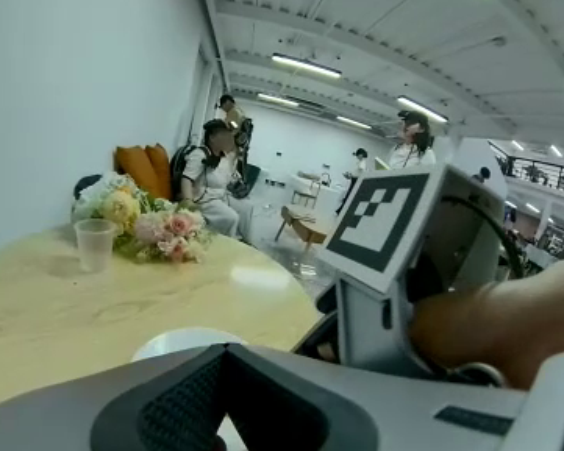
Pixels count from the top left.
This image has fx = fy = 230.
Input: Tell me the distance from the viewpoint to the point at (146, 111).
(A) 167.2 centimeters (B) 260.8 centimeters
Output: A
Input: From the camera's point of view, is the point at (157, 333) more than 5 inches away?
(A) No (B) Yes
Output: B
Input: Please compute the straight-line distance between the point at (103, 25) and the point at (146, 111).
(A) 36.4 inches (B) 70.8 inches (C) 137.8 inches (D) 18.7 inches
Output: A
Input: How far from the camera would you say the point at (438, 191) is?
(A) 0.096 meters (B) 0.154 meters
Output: A
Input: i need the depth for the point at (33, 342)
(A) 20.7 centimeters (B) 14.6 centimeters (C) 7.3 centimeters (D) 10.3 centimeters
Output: B
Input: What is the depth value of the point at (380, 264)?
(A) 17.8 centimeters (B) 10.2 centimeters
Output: B
